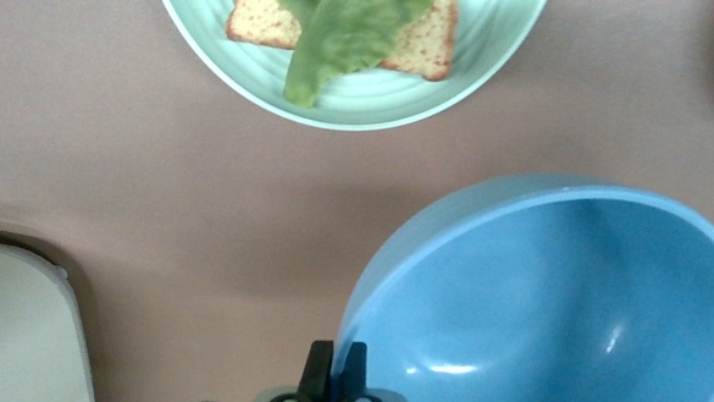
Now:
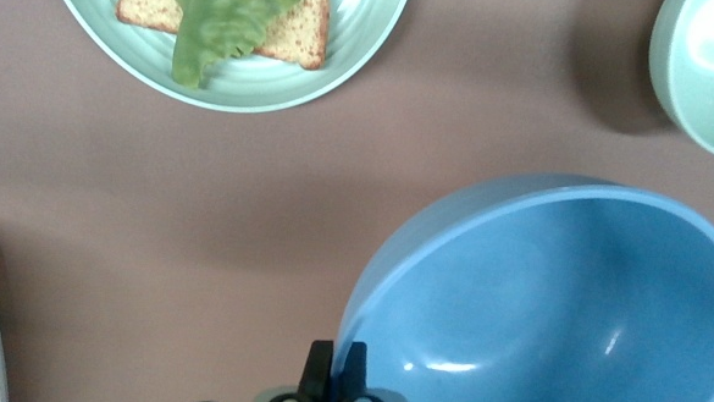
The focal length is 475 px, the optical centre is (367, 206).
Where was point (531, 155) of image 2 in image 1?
[661, 162]
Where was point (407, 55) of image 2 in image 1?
[530, 60]
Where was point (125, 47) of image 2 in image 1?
[232, 66]
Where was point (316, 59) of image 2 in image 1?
[443, 69]
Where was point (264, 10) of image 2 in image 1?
[395, 18]
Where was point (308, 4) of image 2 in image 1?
[435, 9]
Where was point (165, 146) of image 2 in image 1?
[265, 169]
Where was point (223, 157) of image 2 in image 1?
[328, 178]
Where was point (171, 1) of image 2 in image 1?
[286, 14]
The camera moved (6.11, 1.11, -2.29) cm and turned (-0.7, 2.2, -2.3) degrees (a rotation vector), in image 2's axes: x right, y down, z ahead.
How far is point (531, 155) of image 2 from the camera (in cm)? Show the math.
Match in image 1: (661, 162)
Lens distortion: small
Corrected for the turn = (661, 162) rotated by (0.7, -2.2, 2.3) degrees = (638, 168)
Parallax in x = 638 - 531 = 107 px
Pixels from centre = 638 - 367 = 271 px
Depth = (focal length * move right - pixels from centre * move ahead) / parallax = (475 * 6.11 - 271 * (-2.29)) / 107 = (2902.25 - (-620.59)) / 107 = 3522.84 / 107 = 32.9 cm
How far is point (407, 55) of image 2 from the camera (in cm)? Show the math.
Match in image 1: (530, 60)
Lens distortion: small
Corrected for the turn = (530, 60) rotated by (0.7, -2.2, 2.3) degrees = (516, 62)
Parallax in x = 516 - 407 = 109 px
Pixels from centre = 516 - 367 = 149 px
Depth = (focal length * move right - pixels from centre * move ahead) / parallax = (475 * 6.11 - 149 * (-2.29)) / 109 = (2902.25 - (-341.21)) / 109 = 3243.46 / 109 = 29.8 cm
